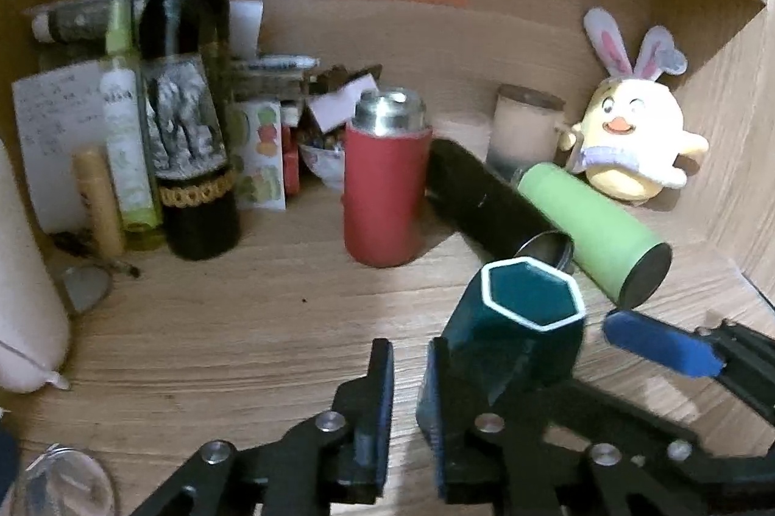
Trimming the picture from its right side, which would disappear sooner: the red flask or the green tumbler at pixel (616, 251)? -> the green tumbler
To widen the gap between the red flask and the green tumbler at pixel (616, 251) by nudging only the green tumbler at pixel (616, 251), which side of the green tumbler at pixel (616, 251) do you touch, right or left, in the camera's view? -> left
